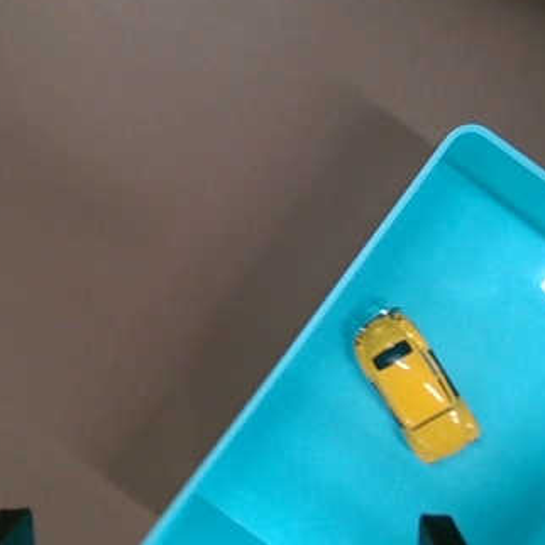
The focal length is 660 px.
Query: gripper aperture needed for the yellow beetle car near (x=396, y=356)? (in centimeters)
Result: About 4.2 centimeters.
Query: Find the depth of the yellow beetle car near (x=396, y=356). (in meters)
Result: It's roughly 0.422 meters from the lens.
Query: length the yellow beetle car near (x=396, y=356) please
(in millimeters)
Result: 104 millimeters, roughly.
